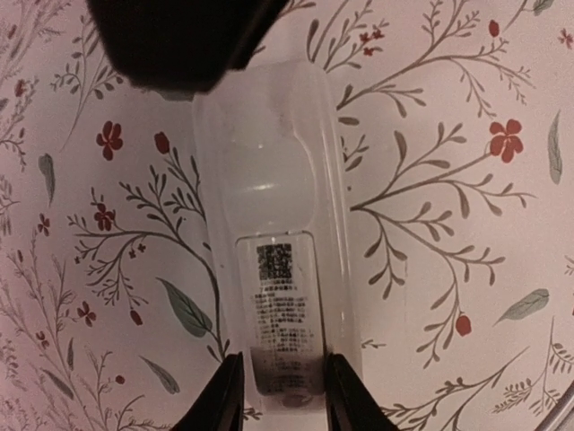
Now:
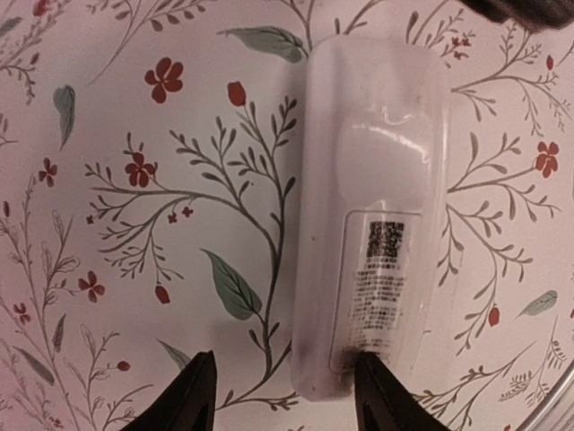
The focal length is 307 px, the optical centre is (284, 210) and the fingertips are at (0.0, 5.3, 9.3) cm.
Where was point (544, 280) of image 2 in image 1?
[527, 279]
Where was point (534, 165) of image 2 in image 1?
[488, 151]
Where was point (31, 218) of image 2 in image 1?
[38, 262]
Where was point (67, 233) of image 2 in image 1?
[63, 272]
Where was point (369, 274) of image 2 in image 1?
[268, 297]
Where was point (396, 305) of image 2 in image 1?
[304, 326]
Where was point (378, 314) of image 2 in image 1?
[289, 336]
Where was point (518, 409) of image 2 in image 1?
[523, 418]
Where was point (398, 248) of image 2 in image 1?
[291, 268]
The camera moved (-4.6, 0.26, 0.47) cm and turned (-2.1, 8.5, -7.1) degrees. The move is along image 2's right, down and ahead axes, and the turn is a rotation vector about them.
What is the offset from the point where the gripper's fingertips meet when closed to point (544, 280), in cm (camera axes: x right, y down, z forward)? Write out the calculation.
Match in image 1: (527, 279)
Lens distortion: too large to triangulate
Estimated depth ~ 11.2 cm
Right of the camera ~ 13.0 cm
Down from the camera ~ 3.5 cm
Offset = (right, down, depth) - fingertips = (13.0, 3.5, 11.2) - (0.0, 5.3, 9.3) = (13.0, -1.8, 1.9) cm
Between the fingers? no
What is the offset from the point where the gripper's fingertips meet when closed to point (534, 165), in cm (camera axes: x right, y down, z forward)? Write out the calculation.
Match in image 1: (488, 151)
Lens distortion: too large to triangulate
Estimated depth ~ 10.5 cm
Right of the camera ~ 11.3 cm
Down from the camera ~ -2.0 cm
Offset = (right, down, depth) - fingertips = (11.3, -2.0, 10.5) - (0.0, 5.3, 9.3) = (11.3, -7.3, 1.2) cm
Between the fingers? no
